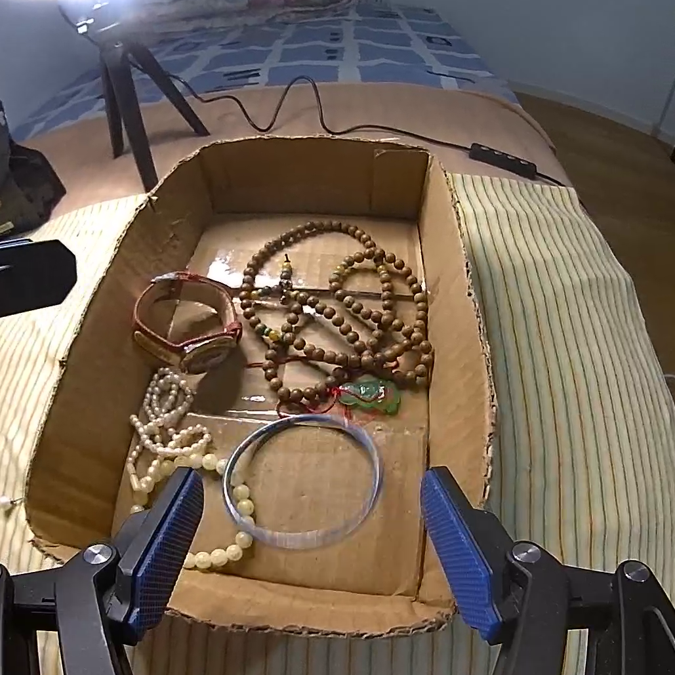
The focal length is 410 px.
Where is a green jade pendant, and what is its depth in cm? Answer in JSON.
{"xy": [373, 395], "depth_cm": 20.2}
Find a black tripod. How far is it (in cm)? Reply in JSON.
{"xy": [130, 90], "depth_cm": 27.8}
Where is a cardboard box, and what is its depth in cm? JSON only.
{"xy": [458, 273], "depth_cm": 17.8}
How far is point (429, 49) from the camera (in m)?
0.598
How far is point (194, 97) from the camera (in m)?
0.456
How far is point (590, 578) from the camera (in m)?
0.065
